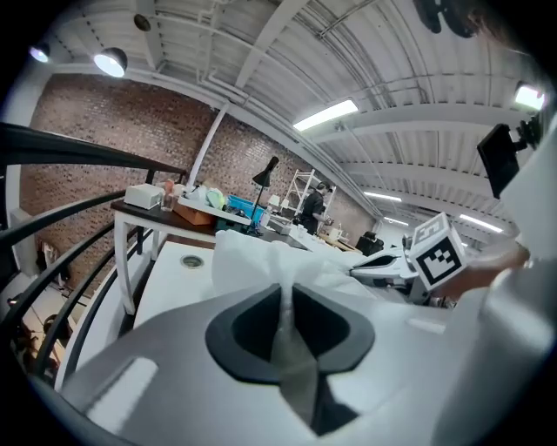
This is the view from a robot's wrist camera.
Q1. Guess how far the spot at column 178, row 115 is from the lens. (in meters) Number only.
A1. 1.721

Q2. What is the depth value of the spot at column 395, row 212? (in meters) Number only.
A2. 4.532

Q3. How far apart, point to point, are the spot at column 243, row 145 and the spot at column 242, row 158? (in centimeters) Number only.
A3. 30.2

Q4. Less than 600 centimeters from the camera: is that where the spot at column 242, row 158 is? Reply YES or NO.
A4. YES.

